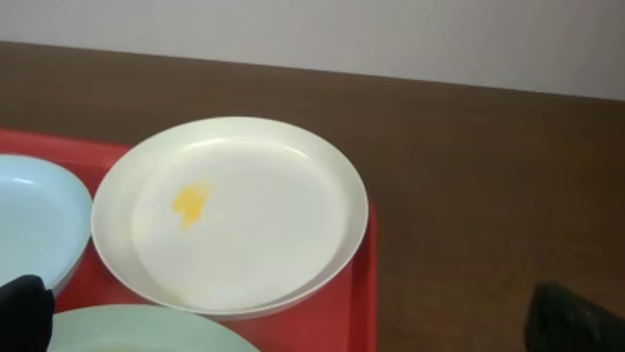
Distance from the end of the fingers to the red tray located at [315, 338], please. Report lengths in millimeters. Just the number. 205
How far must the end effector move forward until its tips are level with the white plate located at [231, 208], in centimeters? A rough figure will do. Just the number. 23
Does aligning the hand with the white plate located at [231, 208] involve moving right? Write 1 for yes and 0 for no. 0
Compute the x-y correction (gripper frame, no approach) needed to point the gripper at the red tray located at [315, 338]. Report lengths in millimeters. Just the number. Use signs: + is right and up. (16, -156)
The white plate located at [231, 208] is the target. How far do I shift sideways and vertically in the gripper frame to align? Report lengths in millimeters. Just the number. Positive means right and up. (-41, -136)
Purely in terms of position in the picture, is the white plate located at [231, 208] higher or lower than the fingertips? higher
